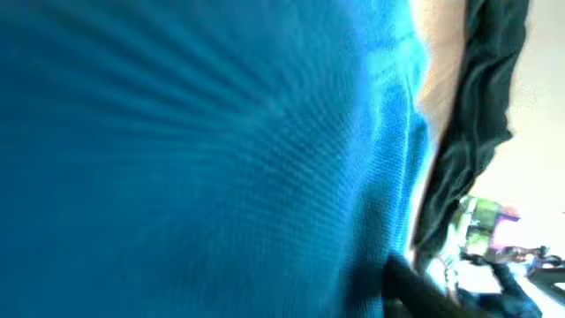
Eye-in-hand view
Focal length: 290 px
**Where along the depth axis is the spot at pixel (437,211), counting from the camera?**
The spot at pixel (437,211) sits about 0.446 meters away.

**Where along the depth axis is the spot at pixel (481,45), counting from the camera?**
The spot at pixel (481,45) sits about 0.398 meters away.

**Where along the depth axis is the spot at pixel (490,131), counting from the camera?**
The spot at pixel (490,131) sits about 0.467 meters away.

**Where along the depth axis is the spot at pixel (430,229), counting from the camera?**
The spot at pixel (430,229) sits about 0.445 meters away.

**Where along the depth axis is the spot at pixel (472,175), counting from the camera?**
The spot at pixel (472,175) sits about 0.487 meters away.

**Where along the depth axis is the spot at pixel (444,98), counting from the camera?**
The spot at pixel (444,98) sits about 0.377 meters away.

